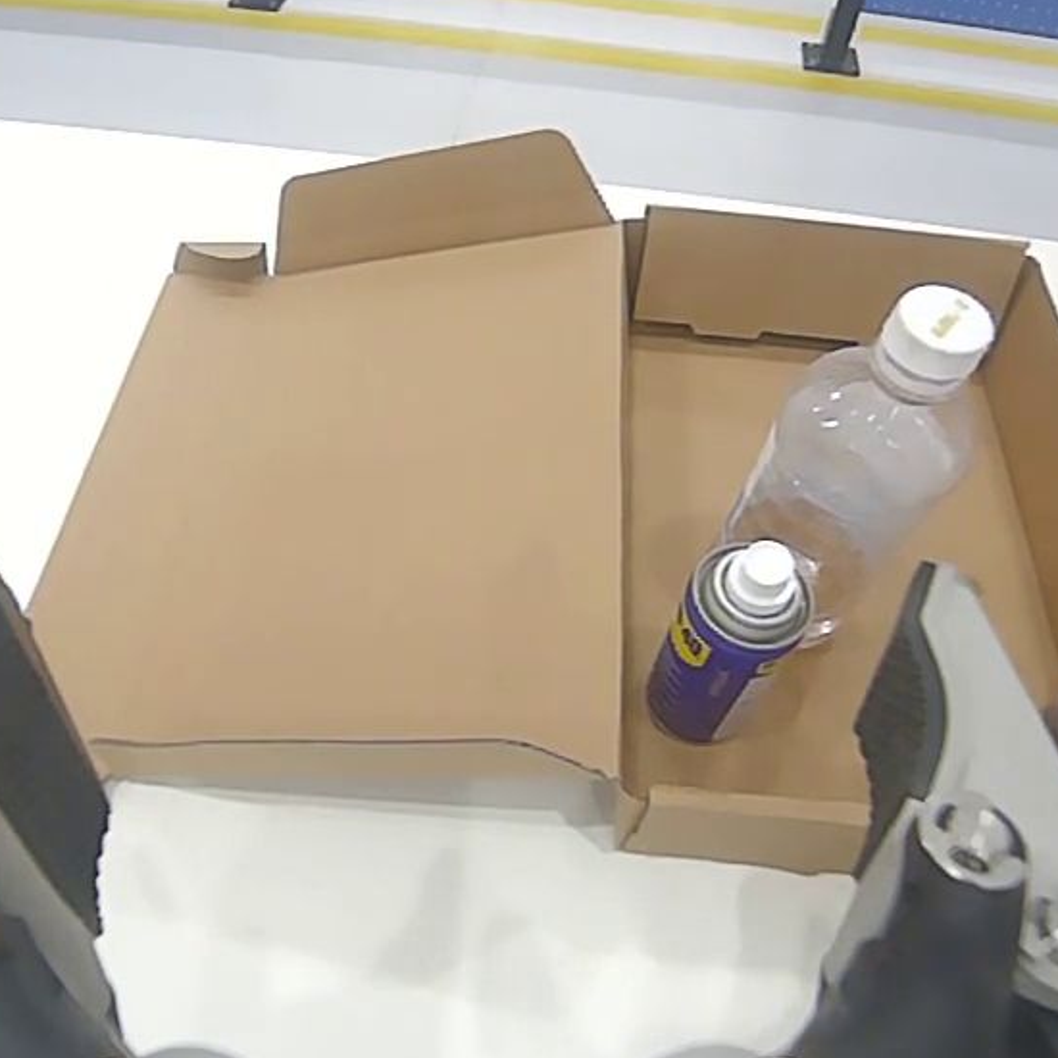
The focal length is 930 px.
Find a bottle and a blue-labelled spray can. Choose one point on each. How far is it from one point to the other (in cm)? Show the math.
Bottle: pixel (872, 439), depth ≈ 31.4 cm
Blue-labelled spray can: pixel (743, 608), depth ≈ 31.9 cm
Difference across the image ≈ 7.3 cm
Depth difference = 31.9 − 31.4 = 0.5 cm
Total distance = √(difference across the image² + depth difference²) = √(7.3² + 0.5²) = 7.3 cm
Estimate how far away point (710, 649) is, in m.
0.333
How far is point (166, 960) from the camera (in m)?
0.347
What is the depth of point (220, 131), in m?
2.071
